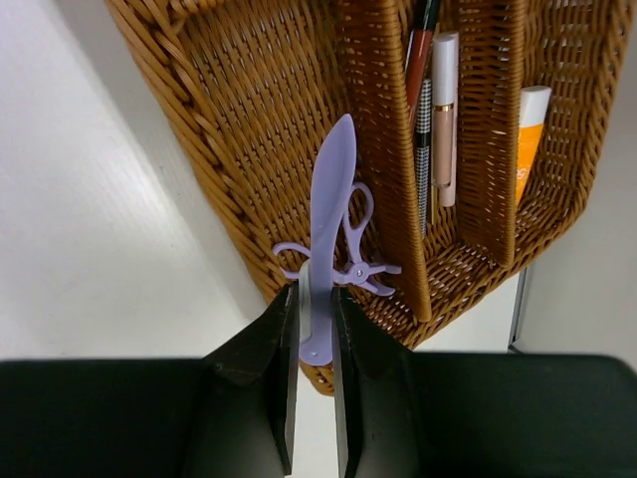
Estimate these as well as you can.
Prompt: How far is the orange tube located at [528, 149] located from the wicker tray located at [249, 119], in cm? Return JSON.
Response: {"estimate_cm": 23.6}

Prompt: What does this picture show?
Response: A dark gripper is positioned at a lavender, blade-shaped tool over a divided wicker basket that holds small personal items.

Prompt: Distance of the slim rose-and-white tube located at [444, 110] from the lens, in cm? Return JSON.
Response: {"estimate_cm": 25.9}

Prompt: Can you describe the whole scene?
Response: A brown wicker basket with dividers sits on a white surface, seen from above. One section has a lavender item with looped handles, and the others hold slim pencil-like items, a pink and white tube and an orange and white tube. Two dark gripper fingers reach in from the bottom of the view with a smooth lavender tool between them.

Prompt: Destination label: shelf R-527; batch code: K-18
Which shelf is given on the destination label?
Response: The shelf is R-527.

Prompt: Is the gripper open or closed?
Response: It is closed around a lavender tool.

